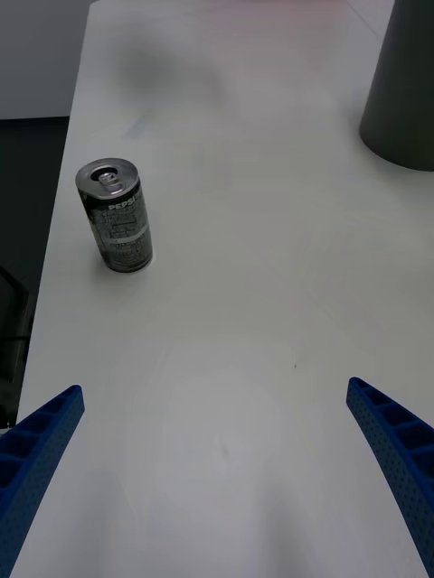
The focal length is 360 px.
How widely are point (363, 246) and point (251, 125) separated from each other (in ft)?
0.836

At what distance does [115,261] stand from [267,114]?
1.172ft

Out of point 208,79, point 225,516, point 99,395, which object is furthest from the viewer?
point 208,79

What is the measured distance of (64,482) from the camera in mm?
248

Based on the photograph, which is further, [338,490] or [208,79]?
[208,79]

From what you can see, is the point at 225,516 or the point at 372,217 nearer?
the point at 225,516

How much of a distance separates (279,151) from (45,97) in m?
1.633

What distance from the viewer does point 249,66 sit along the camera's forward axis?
0.625 m

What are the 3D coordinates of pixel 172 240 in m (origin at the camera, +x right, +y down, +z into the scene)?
(-0.044, -0.055, 0.384)

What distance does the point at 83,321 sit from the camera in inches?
12.77

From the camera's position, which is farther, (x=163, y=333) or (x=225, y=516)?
(x=163, y=333)

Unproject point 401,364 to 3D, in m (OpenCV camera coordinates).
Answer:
(0.167, 0.065, 0.313)

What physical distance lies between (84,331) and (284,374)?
179mm

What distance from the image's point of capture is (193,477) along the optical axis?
252mm

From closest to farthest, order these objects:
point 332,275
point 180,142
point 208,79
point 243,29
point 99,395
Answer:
point 99,395
point 332,275
point 180,142
point 208,79
point 243,29

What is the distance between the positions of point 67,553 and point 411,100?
0.552 m

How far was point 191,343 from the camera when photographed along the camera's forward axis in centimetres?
31.4

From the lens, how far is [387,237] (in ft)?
1.321

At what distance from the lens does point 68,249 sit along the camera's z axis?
373 millimetres

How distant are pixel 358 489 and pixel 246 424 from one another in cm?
9.1

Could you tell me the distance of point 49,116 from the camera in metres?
1.726

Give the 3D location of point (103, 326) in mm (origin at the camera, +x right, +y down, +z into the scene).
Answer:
(-99, 31, 322)

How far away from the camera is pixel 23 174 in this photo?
1.558 metres
